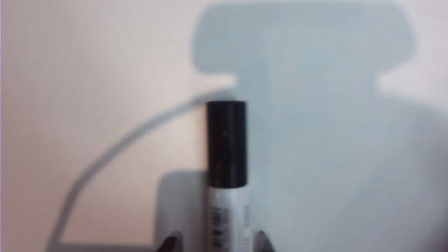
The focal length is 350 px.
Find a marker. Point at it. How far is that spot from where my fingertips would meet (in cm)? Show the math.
Where the fingertips would meet: pixel (218, 238), depth ≈ 9.6 cm
Marker: pixel (226, 172), depth ≈ 12.4 cm
Forward = object depth - fingertip depth = 12.4 - 9.6 = 2.8 cm
Right of the fingertips ≈ 0.0 cm
Down from the fingertips ≈ -1.2 cm
Straight-line distance = sqrt(forward^2 + right^2 + down^2) = sqrt(2.8^2 + 0.0^2 + (-1.2)^2) = 3.0 cm
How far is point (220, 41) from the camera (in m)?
0.135
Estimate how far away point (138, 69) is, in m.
0.137
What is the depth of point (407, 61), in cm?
13.2
